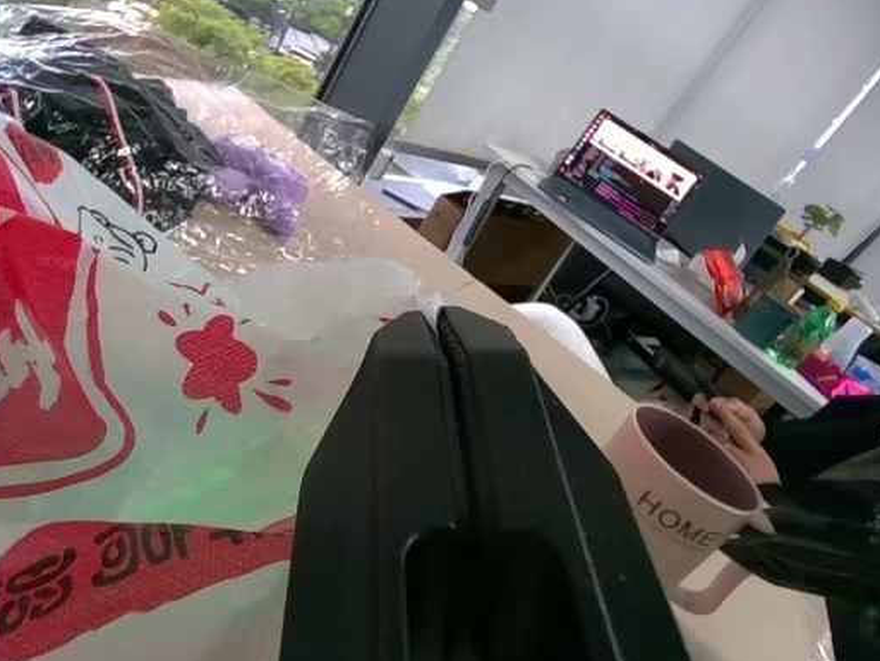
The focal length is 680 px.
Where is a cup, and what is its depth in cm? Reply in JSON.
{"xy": [692, 495], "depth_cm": 32.3}
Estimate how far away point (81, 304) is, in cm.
12.9
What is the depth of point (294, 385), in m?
0.12
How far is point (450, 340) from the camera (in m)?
0.08
